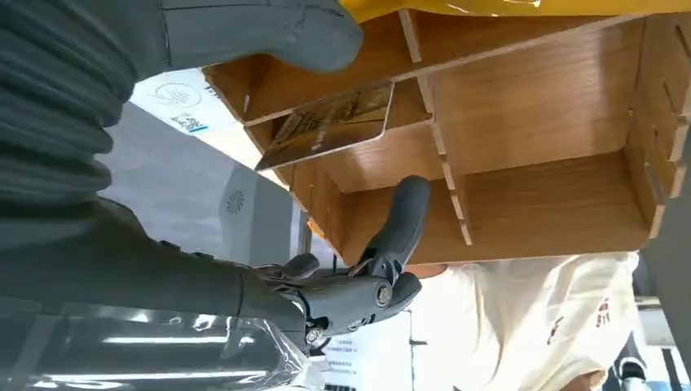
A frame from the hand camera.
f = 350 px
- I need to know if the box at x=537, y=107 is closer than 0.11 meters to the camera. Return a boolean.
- False
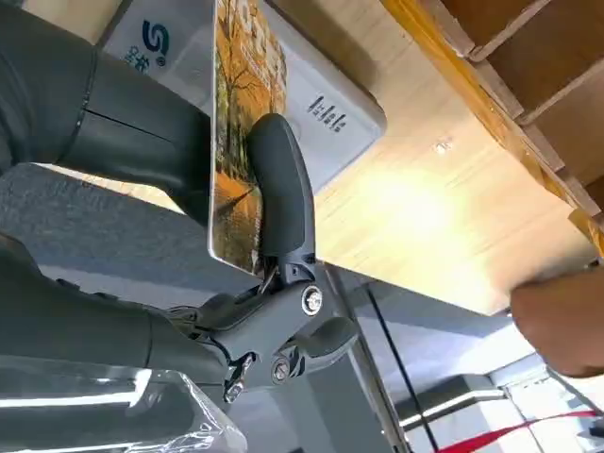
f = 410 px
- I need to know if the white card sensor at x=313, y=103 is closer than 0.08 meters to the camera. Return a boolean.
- False
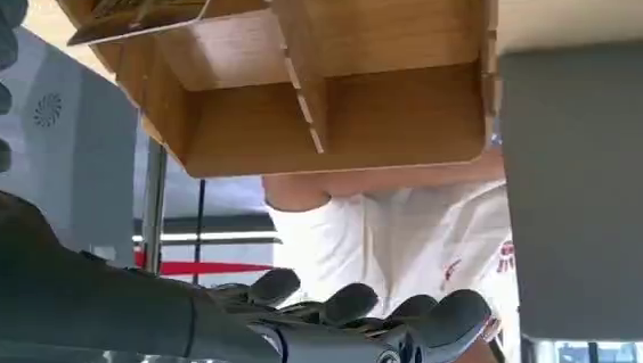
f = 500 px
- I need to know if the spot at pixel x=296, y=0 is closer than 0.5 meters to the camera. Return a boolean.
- True
